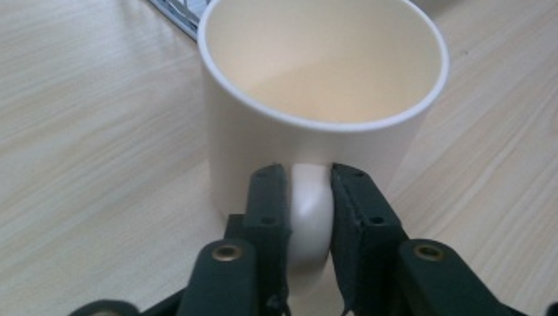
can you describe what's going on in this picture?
a pale, cream-coloured cup stands on a light wood-grain surface. in front of it, black gripper jaws are closed around a smooth white object, and a bit of something grey pokes in at the top left.
What is the depth value of point (498, 132)? [cm] Tell me briefly.
Maybe 22.7 cm.
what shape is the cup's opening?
round
Please report the distance between the lens and the mug seen at (323, 79). [cm] Tell me briefly.
Looks like 18.6 cm.
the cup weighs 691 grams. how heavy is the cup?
it weighs 691 grams.
Checking: how far is point (461, 32) from my camera right now? [cm] Answer in a sentence.
I'd estimate 28.8 cm.
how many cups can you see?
there's just one cup.
